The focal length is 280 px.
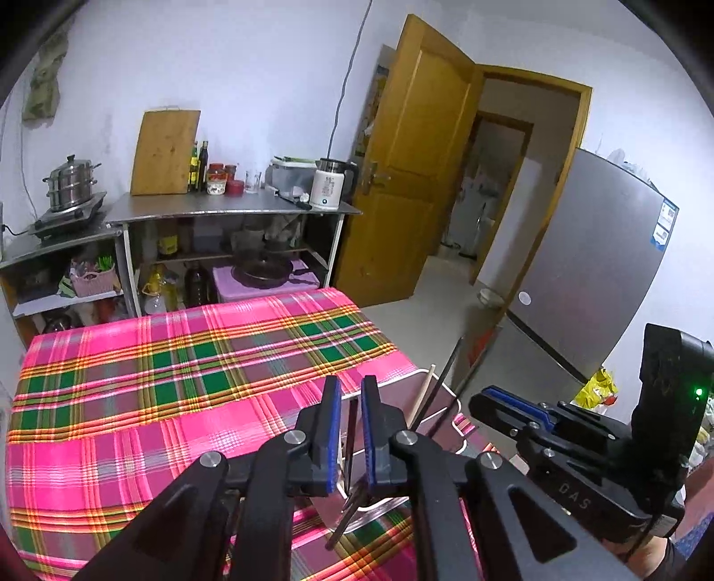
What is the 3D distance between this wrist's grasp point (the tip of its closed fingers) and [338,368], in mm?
331

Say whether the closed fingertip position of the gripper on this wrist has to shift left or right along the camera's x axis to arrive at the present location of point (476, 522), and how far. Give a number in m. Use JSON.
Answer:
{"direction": "right", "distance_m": 0.033}

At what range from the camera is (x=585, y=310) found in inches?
29.45

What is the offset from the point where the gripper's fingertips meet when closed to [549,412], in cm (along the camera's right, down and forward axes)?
(14.1, 3.7, 2.1)

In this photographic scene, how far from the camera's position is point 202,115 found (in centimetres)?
95.3

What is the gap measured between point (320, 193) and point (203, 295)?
0.88 meters

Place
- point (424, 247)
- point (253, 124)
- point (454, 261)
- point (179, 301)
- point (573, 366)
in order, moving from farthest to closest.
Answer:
point (454, 261) > point (424, 247) > point (179, 301) > point (253, 124) > point (573, 366)

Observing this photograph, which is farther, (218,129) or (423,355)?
(423,355)

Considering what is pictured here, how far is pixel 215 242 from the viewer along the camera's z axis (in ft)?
4.26

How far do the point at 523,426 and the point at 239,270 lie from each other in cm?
137.0

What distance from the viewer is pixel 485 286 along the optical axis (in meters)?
2.87

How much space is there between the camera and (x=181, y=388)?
0.33 meters

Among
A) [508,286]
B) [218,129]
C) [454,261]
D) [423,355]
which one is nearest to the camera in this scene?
[218,129]

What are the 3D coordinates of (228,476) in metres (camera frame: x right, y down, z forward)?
(-0.035, 0.046, 0.061)

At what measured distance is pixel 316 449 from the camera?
0.250 feet

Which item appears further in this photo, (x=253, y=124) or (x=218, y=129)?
(x=253, y=124)

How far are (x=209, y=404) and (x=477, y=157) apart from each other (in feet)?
12.63

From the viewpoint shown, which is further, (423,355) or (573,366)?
(423,355)

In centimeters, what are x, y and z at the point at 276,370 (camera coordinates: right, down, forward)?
(-12.2, 9.1, 41.6)

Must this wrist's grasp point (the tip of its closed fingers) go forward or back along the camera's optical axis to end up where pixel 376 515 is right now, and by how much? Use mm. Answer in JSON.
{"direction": "forward", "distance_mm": 127}

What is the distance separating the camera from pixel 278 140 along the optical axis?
1271 millimetres

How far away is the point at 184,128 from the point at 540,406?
1.55 metres

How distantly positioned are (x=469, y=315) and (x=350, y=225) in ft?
4.72

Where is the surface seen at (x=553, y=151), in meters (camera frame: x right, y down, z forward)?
(1.946, -1.573, 1.787)

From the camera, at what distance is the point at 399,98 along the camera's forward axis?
1109 mm

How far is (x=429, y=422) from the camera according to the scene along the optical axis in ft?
0.88

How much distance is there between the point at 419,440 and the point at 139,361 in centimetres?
45.6
